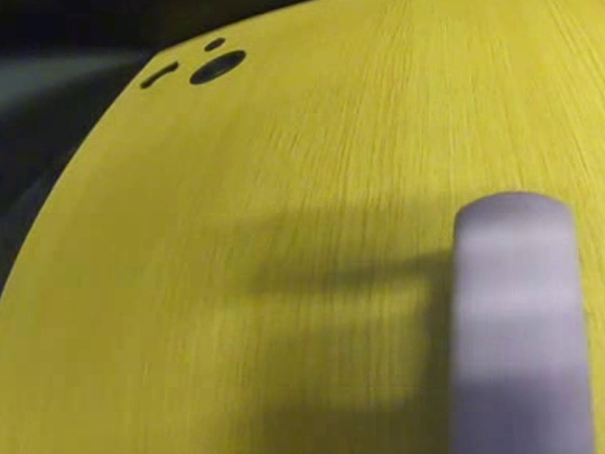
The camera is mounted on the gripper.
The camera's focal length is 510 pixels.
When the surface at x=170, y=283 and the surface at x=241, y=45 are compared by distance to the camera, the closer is the surface at x=170, y=283.
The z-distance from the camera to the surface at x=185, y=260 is 29.1 cm.
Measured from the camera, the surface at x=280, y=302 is 23.7 cm away.
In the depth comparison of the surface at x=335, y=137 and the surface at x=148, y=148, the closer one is the surface at x=335, y=137.
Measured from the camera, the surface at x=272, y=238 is 26.6 cm away.
